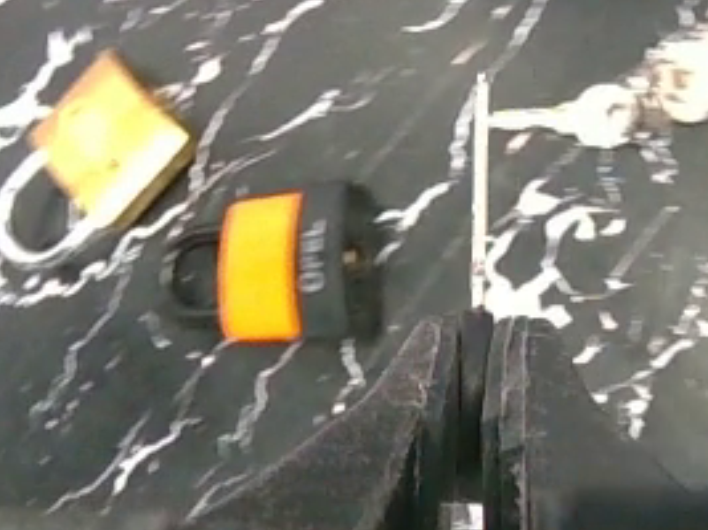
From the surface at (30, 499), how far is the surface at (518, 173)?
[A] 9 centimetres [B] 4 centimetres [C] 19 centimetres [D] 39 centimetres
C
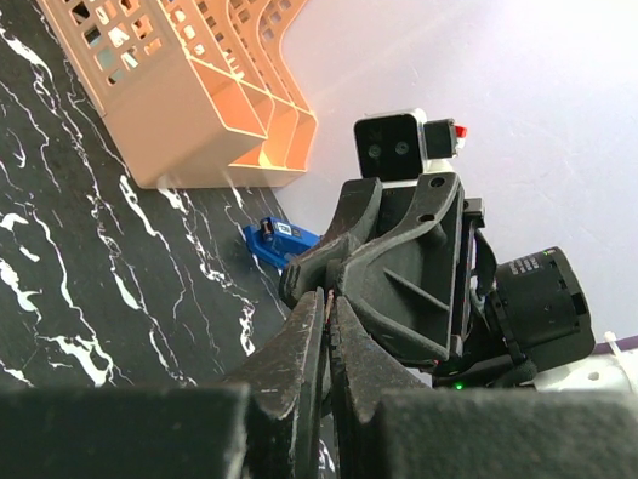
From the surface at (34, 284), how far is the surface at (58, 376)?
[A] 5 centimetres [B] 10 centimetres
A
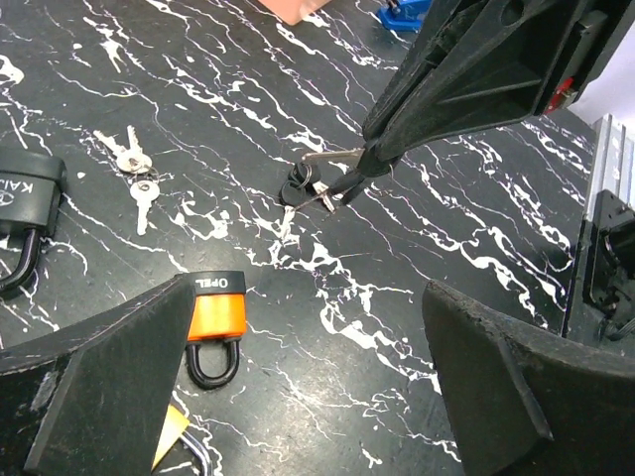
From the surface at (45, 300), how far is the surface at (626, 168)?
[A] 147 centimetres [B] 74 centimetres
B
